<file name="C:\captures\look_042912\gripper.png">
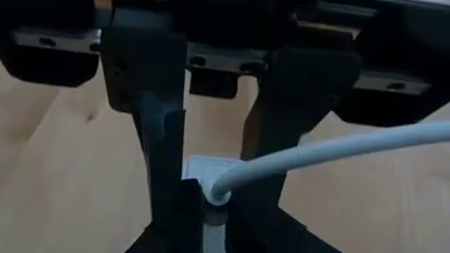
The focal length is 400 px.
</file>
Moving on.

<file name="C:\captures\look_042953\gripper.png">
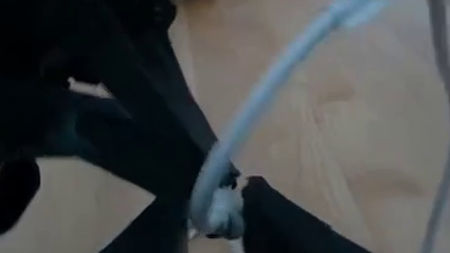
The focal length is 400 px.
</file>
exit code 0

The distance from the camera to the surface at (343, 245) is 71 millimetres.
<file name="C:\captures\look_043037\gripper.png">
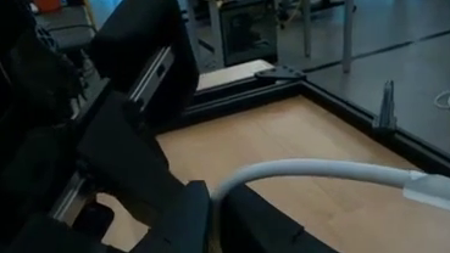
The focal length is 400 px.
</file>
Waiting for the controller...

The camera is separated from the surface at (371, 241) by 352 millimetres.
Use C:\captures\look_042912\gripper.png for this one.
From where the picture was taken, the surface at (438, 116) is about 404 millimetres away.
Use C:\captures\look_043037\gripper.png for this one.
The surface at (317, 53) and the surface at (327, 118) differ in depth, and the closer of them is the surface at (327, 118).
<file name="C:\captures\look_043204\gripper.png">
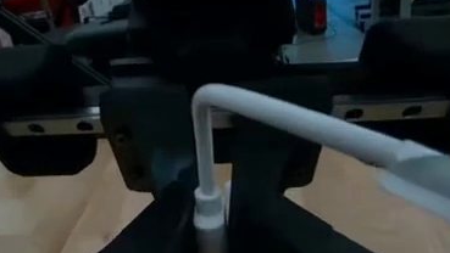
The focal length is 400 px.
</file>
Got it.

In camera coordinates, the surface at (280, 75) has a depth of 147 millimetres.
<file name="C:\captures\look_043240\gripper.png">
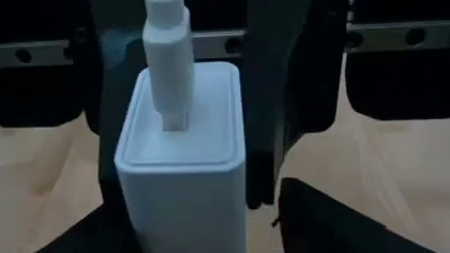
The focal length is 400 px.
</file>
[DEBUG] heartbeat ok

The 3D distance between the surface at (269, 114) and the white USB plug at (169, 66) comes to 30 millimetres.
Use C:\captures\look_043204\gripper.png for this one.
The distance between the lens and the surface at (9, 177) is 451 millimetres.
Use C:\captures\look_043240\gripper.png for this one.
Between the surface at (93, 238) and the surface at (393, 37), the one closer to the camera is the surface at (93, 238).
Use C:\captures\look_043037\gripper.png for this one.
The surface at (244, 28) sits 3075 millimetres from the camera.
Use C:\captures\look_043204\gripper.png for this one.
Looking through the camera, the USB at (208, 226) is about 93 millimetres away.
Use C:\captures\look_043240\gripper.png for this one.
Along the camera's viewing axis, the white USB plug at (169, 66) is 69 millimetres out.
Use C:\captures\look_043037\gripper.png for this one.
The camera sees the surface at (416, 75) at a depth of 2664 millimetres.
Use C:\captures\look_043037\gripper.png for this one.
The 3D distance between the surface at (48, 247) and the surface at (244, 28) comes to 3069 millimetres.
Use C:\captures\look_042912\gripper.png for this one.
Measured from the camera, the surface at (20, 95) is 322 millimetres away.
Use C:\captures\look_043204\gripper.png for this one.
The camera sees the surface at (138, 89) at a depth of 138 millimetres.
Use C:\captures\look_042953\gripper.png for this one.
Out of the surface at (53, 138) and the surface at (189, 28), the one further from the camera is the surface at (189, 28).
